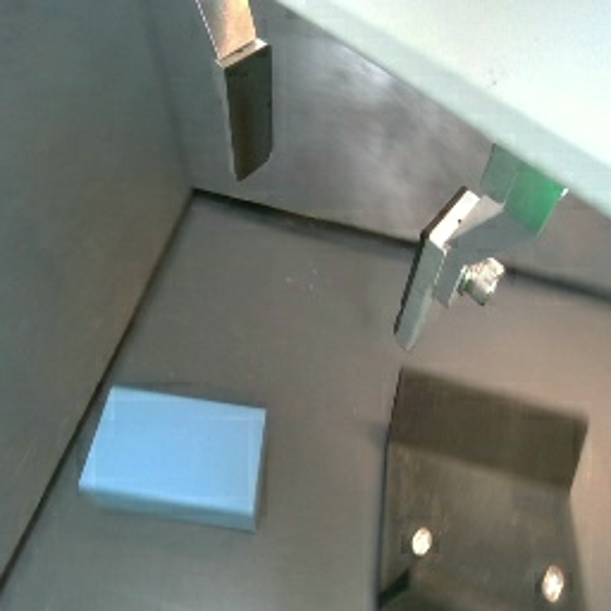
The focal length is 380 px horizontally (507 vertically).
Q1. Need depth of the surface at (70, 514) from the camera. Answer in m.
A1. 0.231 meters

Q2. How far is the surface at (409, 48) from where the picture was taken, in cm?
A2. 7.0 centimeters

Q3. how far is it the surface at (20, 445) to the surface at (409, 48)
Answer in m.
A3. 0.263 meters

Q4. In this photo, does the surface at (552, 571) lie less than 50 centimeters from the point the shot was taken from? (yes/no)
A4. Yes

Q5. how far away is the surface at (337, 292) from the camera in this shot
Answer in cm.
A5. 32.1 centimeters

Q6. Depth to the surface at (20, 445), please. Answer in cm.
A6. 22.4 centimeters

